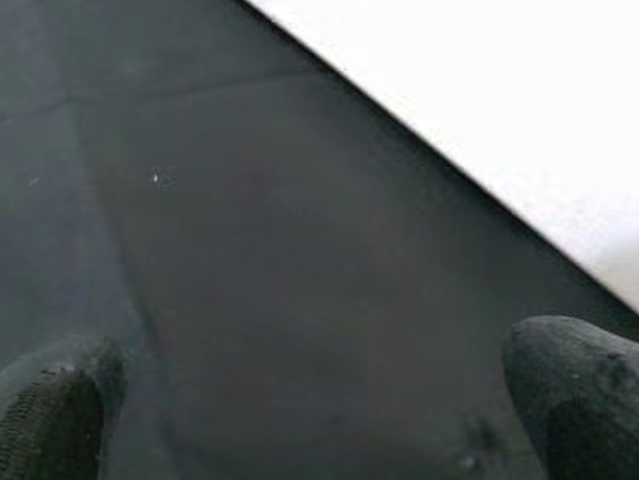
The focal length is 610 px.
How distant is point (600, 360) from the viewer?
0.078 m

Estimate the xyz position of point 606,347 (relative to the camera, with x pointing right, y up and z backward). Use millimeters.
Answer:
(37, -14, -80)

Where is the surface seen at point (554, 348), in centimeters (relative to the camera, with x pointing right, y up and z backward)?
(3.3, -1.5, -8.7)

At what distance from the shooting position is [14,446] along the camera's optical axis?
2.52 inches

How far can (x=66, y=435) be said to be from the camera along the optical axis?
0.238 ft

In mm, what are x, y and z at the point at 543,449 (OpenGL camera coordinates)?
(31, -29, -85)

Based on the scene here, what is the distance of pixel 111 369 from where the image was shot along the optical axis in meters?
0.089

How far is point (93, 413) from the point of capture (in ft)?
0.260

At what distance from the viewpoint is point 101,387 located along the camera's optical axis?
83 millimetres

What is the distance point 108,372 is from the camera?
0.087 metres

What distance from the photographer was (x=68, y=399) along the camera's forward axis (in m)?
0.074

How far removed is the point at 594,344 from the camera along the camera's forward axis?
8.2 cm
